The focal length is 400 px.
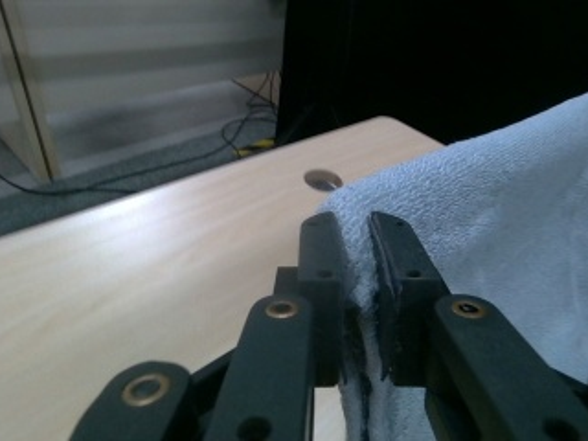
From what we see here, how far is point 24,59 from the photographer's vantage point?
1.187 metres

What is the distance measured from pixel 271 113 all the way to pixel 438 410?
86.73 inches

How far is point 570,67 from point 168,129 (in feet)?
5.043

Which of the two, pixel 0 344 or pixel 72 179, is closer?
pixel 0 344

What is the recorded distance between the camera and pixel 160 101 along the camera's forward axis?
2.009 meters

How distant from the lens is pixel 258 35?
69.27 inches

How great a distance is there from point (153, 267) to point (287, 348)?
317 millimetres

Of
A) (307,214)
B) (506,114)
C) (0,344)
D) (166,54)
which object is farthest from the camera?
(166,54)

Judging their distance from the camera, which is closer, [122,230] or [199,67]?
[122,230]

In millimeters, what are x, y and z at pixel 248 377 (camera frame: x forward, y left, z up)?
(56, 6, -22)

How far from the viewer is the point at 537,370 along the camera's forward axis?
53 mm

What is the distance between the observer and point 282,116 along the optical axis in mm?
1584

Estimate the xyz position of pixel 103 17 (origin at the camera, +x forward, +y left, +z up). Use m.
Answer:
(1.280, 0.597, 0.640)

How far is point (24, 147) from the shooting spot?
138.1cm

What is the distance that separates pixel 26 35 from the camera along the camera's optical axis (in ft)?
3.810

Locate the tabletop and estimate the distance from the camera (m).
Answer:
[109, 276], 0.341 m

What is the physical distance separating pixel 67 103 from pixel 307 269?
1516 mm

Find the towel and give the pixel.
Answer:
(520, 201)

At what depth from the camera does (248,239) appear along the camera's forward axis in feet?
1.307
